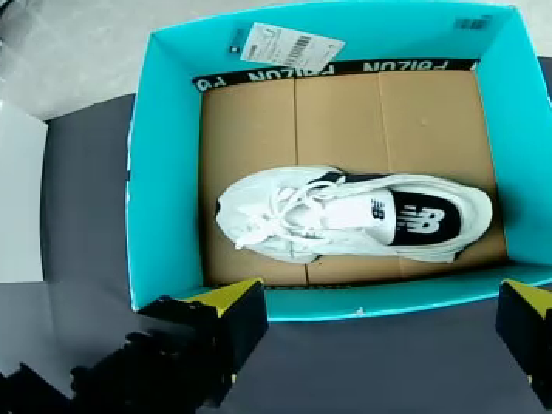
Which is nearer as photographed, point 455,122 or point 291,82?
point 455,122

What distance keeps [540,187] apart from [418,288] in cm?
16.1

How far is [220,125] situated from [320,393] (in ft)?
1.233

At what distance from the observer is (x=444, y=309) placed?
347 millimetres

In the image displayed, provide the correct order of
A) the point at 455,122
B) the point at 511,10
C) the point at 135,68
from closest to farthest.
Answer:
the point at 511,10
the point at 455,122
the point at 135,68

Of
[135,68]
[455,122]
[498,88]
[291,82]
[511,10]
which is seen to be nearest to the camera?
[511,10]

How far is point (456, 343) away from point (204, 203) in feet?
1.217

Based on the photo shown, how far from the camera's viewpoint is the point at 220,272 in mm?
416

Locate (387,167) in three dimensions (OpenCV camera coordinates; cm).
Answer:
(13.6, -4.8, 38.0)

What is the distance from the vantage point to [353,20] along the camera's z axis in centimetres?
28.7

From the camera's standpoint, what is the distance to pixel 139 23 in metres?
1.534

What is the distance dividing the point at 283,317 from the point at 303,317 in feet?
0.050

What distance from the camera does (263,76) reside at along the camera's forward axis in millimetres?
414

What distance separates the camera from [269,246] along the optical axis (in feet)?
1.120

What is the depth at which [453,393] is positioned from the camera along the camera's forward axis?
1.086 ft

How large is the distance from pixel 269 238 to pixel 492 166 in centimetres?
28.9

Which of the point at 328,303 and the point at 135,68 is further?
the point at 135,68

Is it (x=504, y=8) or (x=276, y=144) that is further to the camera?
(x=276, y=144)

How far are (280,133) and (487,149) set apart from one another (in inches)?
10.77

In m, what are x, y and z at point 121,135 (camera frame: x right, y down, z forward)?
(-0.267, -0.105, 0.492)

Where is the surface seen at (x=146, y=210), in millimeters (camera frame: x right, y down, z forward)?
(-134, 7, 314)

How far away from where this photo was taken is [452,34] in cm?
28.7

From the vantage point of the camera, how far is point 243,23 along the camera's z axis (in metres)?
0.300
